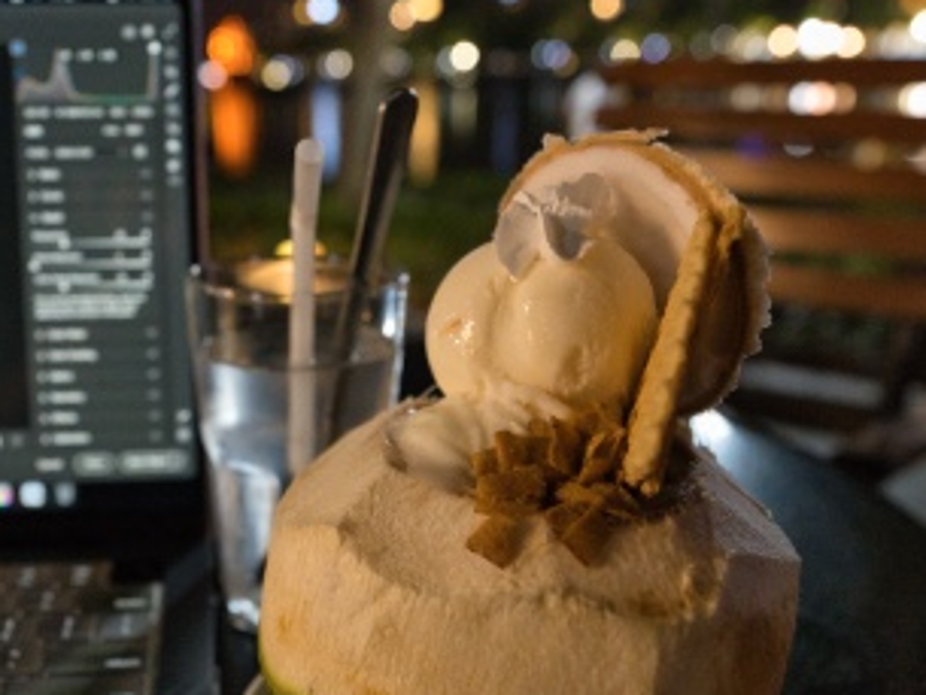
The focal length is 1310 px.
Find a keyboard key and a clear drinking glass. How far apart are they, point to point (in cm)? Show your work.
Keyboard key: at (74, 693), depth: about 40.9 cm
Clear drinking glass: at (280, 393), depth: about 45.9 cm
Difference across the image: about 11.3 cm
Depth difference = 45.9 - 40.9 = 5.0 cm
Straight-line distance = sqrt(difference across the image^2 + depth difference^2) = sqrt(11.3^2 + 5.0^2) = 12.4 cm
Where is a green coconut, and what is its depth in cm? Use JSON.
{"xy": [554, 635], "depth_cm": 28.0}
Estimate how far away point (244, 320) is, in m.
0.445
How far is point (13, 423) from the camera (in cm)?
51.8
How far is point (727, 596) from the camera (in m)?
0.286
